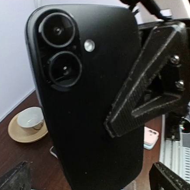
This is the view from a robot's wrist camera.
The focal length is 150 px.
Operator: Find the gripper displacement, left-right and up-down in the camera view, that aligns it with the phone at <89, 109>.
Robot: 0.1 cm left, 4.8 cm up
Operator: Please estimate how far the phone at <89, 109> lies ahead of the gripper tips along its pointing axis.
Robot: About 0.6 cm
